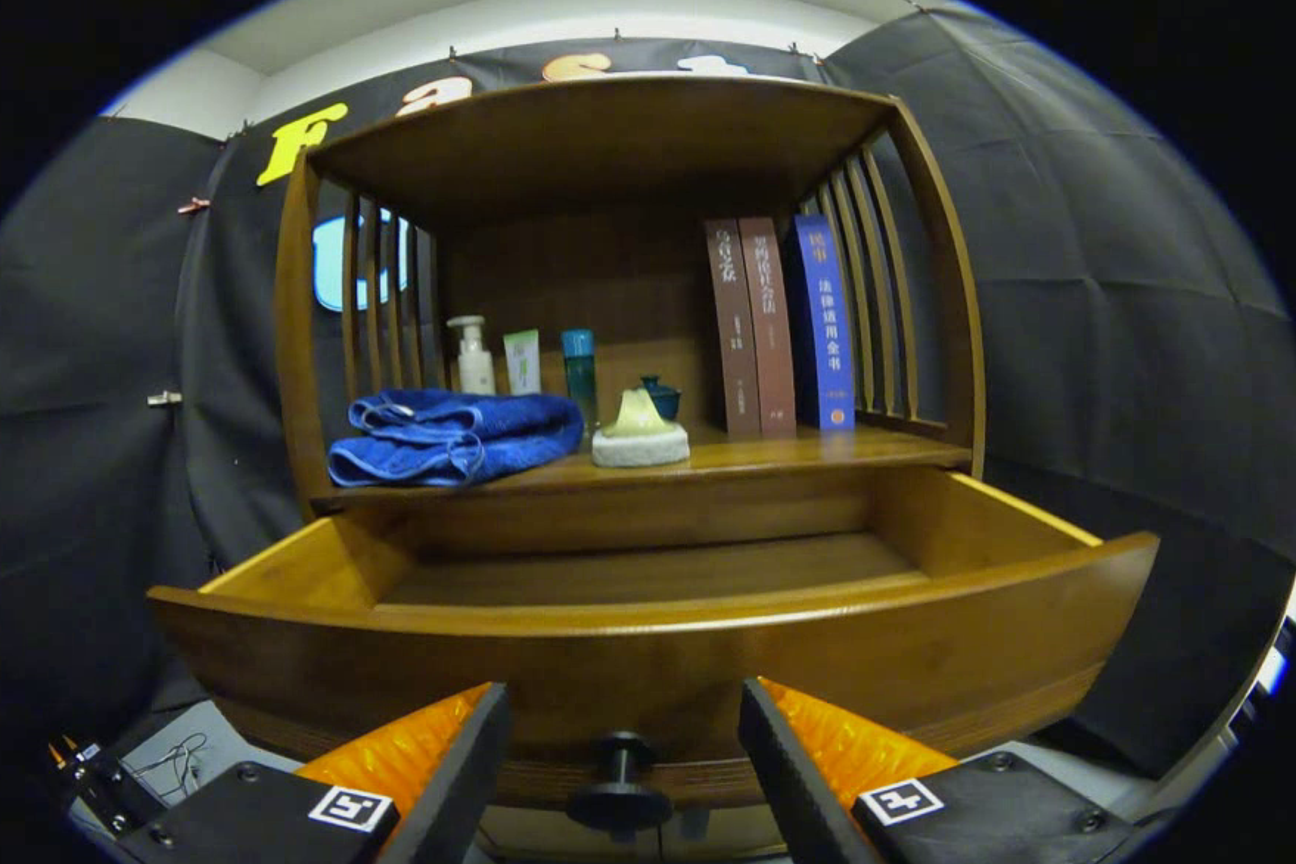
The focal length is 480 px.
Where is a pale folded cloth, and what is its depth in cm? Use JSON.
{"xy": [640, 435], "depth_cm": 35.1}
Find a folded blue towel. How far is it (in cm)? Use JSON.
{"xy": [451, 438], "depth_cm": 34.6}
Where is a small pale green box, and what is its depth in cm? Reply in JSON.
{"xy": [522, 361], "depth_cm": 55.6}
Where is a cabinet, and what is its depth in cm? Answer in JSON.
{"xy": [631, 316], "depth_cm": 62.0}
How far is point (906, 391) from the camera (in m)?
0.393
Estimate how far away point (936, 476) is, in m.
0.313
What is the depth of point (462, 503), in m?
0.466
